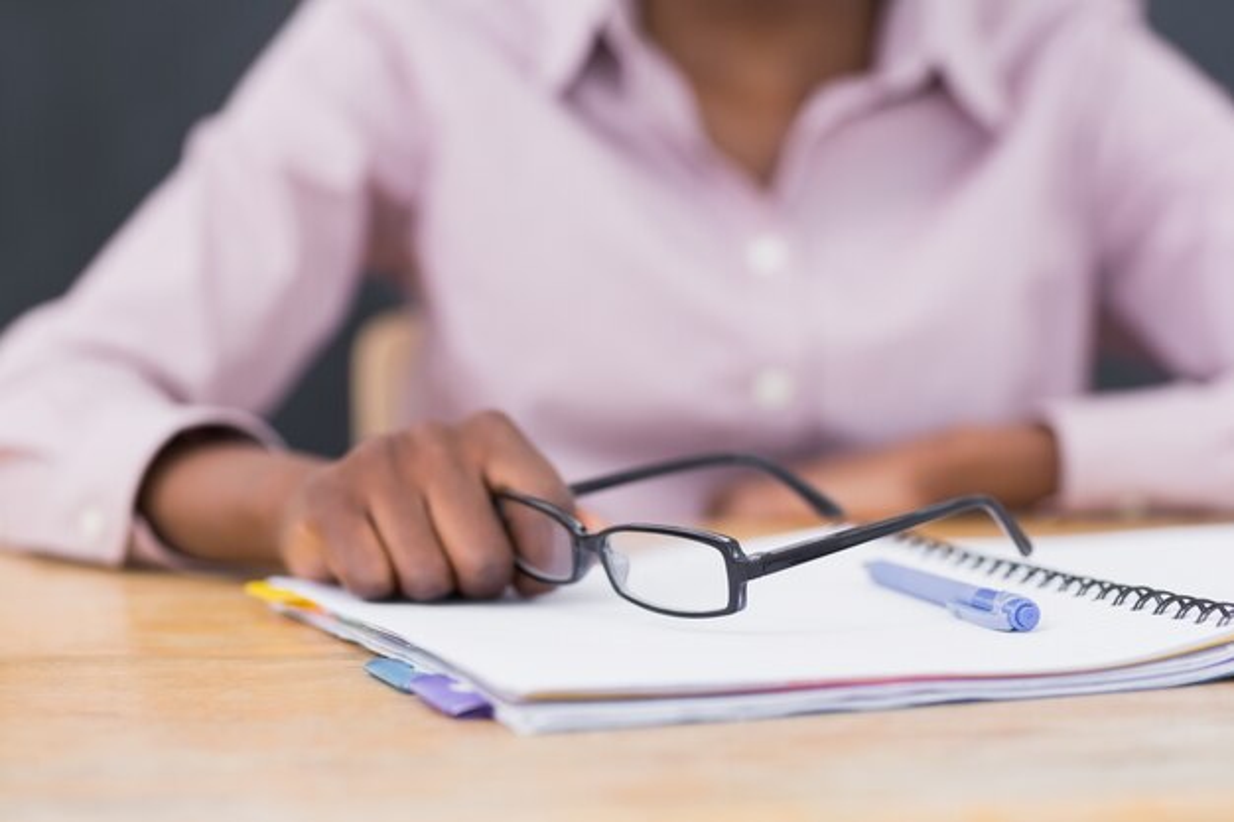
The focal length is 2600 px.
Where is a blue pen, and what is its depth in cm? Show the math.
Position in the image: (960, 598)
Edge pixels: (866, 568), (1037, 621)
Span in the image = √((1037 − 866)² + (621 − 568)²) = 179 px
Real span ≈ 6.0 cm
Depth = focal length × real span ÷ span in the image = 2600 × 6.0 ÷ 179 = 87.2 cm
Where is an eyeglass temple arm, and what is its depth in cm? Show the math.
Position in the image: (882, 531)
Edge pixels: (750, 560), (1008, 513)
Span in the image = √((1008 − 750)² + (560 − 513)²) = 262 px
Real span ≈ 8.7 cm
Depth = focal length × real span ÷ span in the image = 2600 × 8.7 ÷ 262 = 86.3 cm
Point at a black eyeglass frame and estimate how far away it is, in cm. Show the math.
Position in the image: (730, 545)
Edge pixels: (497, 497), (1018, 525)
Span in the image = √((1018 − 497)² + (525 − 497)²) = 522 px
Real span ≈ 17.4 cm
Depth = focal length × real span ÷ span in the image = 2600 × 17.4 ÷ 522 = 86.7 cm
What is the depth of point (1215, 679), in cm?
81.9
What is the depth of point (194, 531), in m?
1.185
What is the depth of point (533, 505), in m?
0.953
